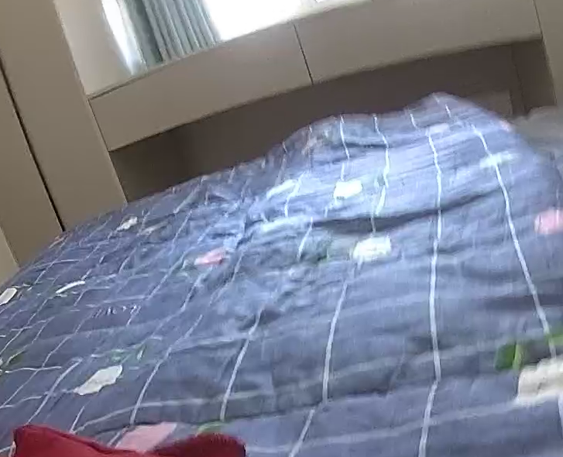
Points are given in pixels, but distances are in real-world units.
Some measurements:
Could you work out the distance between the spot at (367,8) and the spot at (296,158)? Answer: about 735 millimeters
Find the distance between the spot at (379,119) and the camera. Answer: about 1128 millimeters
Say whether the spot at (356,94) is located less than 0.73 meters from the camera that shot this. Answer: no
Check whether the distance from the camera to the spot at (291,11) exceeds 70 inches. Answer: yes
